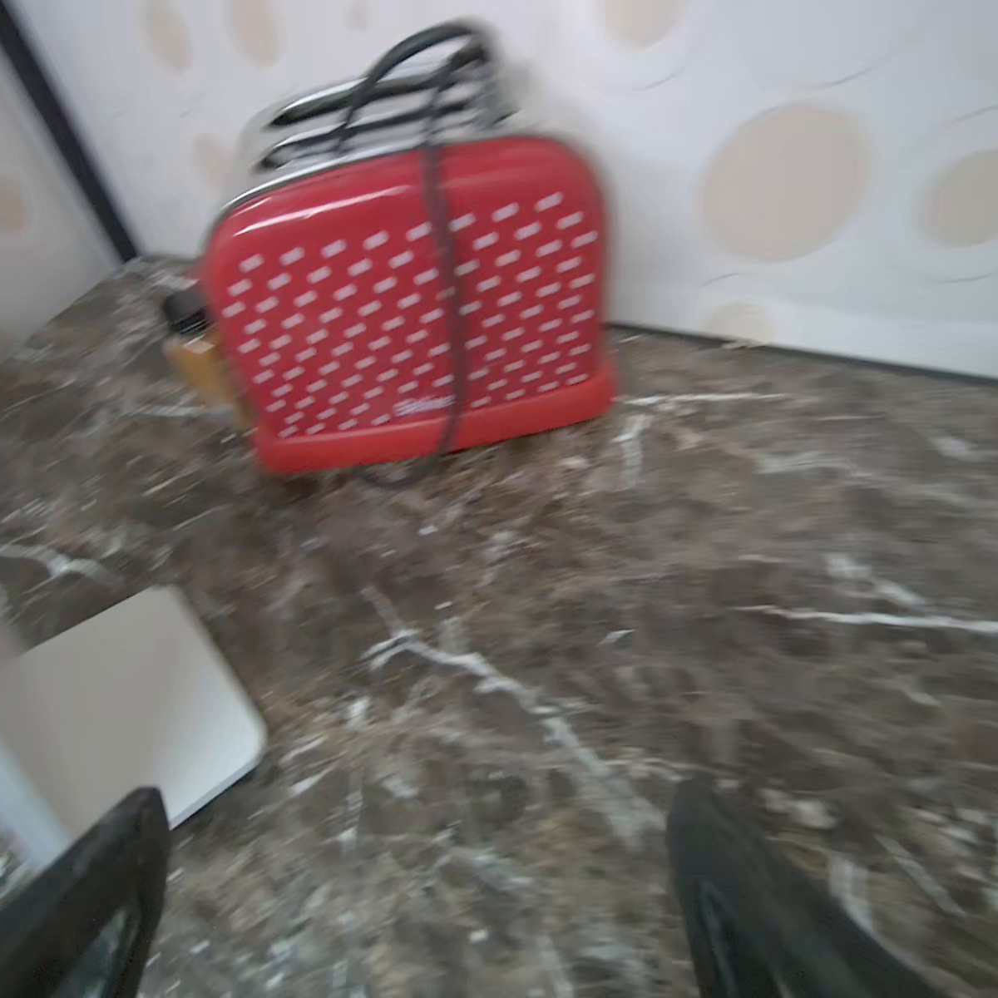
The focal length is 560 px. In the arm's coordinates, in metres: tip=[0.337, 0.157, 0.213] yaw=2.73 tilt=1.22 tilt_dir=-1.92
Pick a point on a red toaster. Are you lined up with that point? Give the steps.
Red toaster: at (417, 301)
Where the gripper would land if lowered straight down: (491, 960)
Error right in the image ≈ -0.014 m
Error up in the image ≈ 0.275 m
Image right, in the arm's axes = (cos(yaw), sin(yaw)) = (cos(2.73), sin(2.73)) = (-0.916, 0.400)
Image up, in the arm's axes = (-sin(yaw), cos(yaw)) = (-0.400, -0.916)
Move = error right × image right + error up × image up = -0.014 × (-0.916, 0.400) + 0.275 × (-0.400, -0.916) = (-0.097, -0.258) m
Goal = tip + move = (0.337, 0.157) + (-0.097, -0.258) = (0.240, -0.101) m
Distance to move = √((-0.097)² + (-0.258)²) = 0.276 m
Lined up (within 0.02 m)? 0.276 ≥ 0.02, so no
